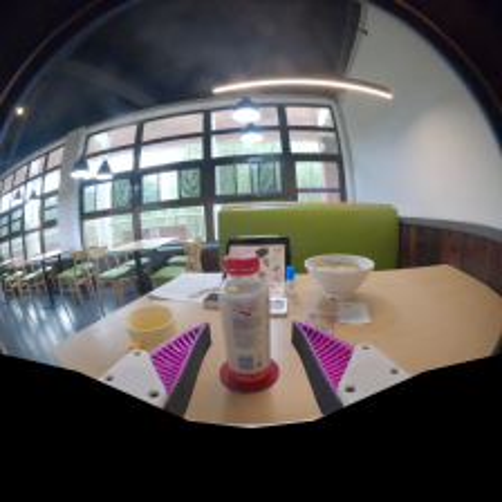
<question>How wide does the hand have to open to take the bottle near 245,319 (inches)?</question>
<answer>About 2 inches.</answer>
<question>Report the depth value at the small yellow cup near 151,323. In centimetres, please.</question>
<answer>About 29 centimetres.</answer>
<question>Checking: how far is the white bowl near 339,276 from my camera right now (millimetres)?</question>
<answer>About 421 millimetres.</answer>
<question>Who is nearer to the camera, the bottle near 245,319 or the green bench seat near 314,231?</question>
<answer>The bottle.</answer>
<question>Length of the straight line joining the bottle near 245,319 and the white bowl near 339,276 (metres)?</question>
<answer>About 0.31 metres.</answer>
